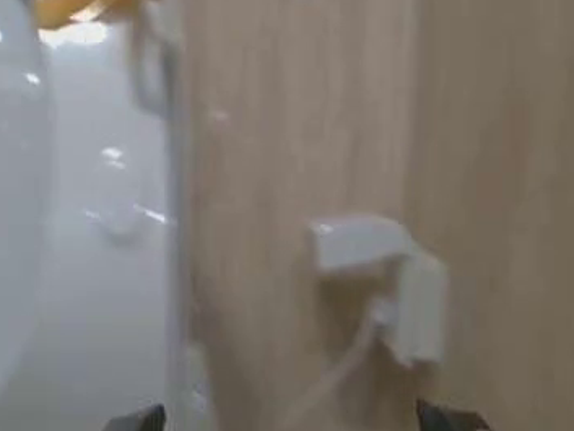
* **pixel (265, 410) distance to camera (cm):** 59.8
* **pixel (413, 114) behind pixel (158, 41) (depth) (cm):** 27.8
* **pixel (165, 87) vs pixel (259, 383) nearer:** pixel (165, 87)
